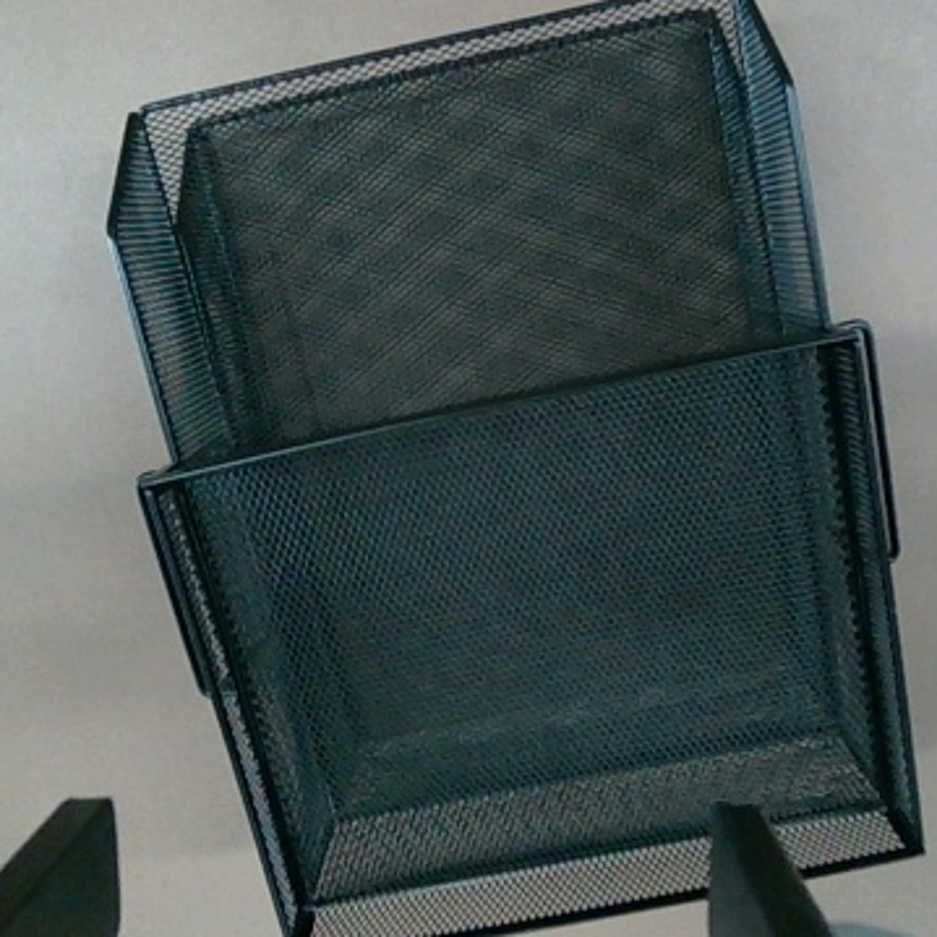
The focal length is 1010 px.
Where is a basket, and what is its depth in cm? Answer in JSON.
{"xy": [525, 484], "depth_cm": 49.2}
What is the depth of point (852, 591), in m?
0.39
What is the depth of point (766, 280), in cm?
43.1
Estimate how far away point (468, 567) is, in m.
0.50
